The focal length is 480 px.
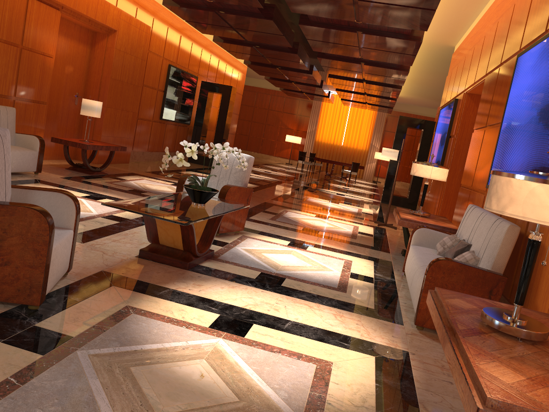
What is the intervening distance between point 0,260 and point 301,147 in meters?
23.2

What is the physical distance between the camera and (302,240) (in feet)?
20.3

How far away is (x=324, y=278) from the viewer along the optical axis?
4.58 m

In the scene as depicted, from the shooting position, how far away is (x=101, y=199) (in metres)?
6.26

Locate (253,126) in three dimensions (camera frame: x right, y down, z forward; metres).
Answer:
(-1.13, -3.31, 25.94)

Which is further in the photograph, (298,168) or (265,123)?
(265,123)

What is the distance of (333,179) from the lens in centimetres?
1986

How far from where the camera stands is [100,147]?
818 cm

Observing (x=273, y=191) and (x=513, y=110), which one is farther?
(x=273, y=191)

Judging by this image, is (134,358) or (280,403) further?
(134,358)

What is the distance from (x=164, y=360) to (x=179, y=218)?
1352mm

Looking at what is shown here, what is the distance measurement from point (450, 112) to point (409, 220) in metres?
4.50

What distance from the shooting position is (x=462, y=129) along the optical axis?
837 centimetres

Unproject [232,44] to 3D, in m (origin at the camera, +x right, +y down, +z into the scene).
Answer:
(-1.04, -3.52, 11.75)

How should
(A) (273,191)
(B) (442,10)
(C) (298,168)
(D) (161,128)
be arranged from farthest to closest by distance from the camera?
(C) (298,168), (D) (161,128), (A) (273,191), (B) (442,10)

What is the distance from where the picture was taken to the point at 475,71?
7.65 meters

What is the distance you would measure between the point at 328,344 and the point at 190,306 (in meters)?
0.96

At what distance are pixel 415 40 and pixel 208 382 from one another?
7238 mm

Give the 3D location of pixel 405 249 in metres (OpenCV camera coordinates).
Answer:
(1.76, 0.84, 6.38)

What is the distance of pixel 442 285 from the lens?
354 centimetres

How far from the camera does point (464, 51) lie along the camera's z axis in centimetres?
953

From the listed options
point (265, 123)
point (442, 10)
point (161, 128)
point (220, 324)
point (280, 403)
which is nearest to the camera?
point (280, 403)

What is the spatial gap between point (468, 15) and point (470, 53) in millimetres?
1000
